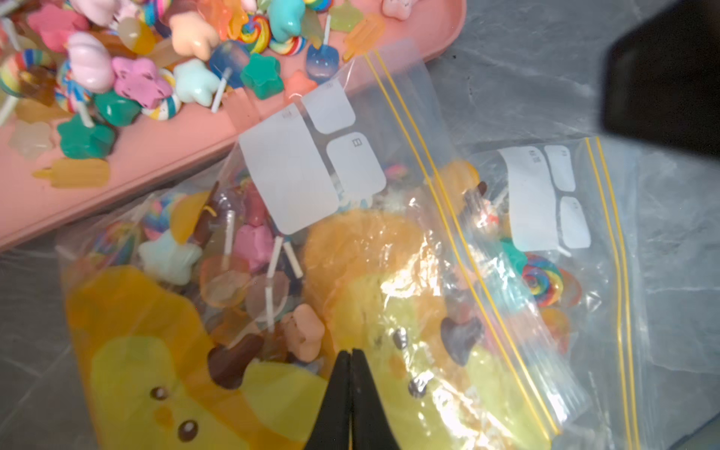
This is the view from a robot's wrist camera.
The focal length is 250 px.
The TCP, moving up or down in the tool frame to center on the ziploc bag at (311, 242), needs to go 1.3 inches up.
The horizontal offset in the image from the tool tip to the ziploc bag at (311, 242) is 0.7 inches left.
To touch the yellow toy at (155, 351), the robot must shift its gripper 3.0 inches left, 0.1 inches up and 0.1 inches forward.
